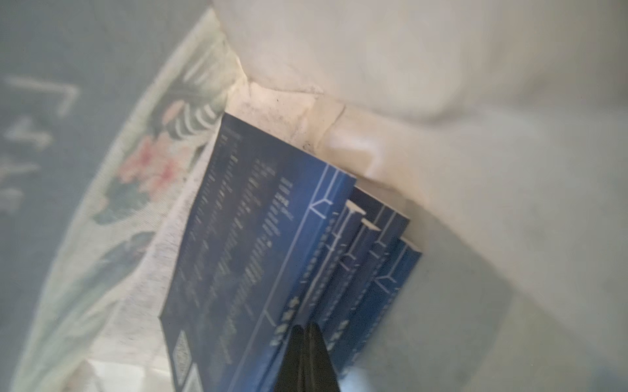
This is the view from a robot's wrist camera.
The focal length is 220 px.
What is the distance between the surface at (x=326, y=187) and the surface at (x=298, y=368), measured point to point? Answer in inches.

2 in

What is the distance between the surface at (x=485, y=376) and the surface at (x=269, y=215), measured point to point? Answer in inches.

4 in

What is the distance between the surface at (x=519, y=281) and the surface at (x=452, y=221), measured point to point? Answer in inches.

1 in

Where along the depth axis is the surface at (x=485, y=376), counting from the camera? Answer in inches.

3 in

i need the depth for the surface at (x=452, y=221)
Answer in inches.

4 in

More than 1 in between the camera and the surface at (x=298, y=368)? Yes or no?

yes

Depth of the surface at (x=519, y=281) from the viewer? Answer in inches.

3 in

